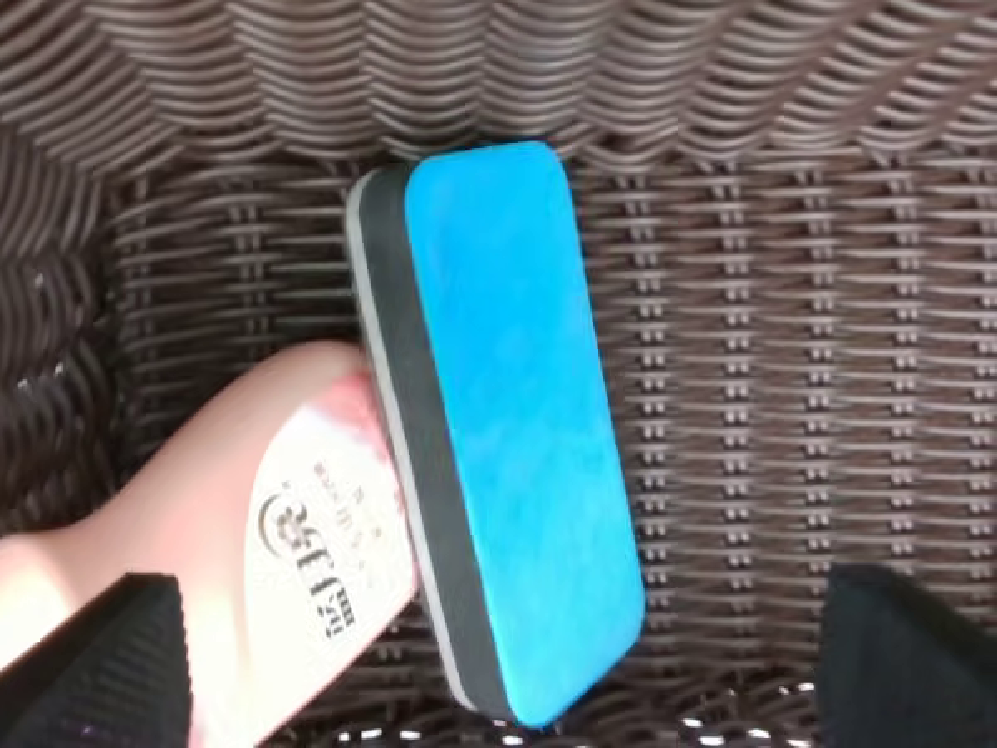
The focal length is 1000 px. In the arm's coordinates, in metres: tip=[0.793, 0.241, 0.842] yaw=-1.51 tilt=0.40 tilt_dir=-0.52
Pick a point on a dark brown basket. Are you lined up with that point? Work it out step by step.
Dark brown basket: pixel (770, 120)
Spot straight below the gripper: (406, 488)
Error right in the image: about 0.084 m
Error up in the image: about 0.073 m
Image right, in the arm's axes = (cos(yaw), sin(yaw)) = (cos(-1.51), sin(-1.51)) = (0.061, -0.998)
Image up, in the arm's axes = (-sin(yaw), cos(yaw)) = (0.998, 0.061)
Move = error right * image right + error up * image up = 0.084 * (0.061, -0.998) + 0.073 * (0.998, 0.061) = (0.078, -0.079) m
Target = tip + move = (0.793, 0.241) + (0.078, -0.079) = (0.871, 0.162) m
Distance to move = sqrt(0.078^2 + (-0.079)^2) = 0.111 m
Lined up (within 0.02 m)? 0.111 >= 0.02, so no
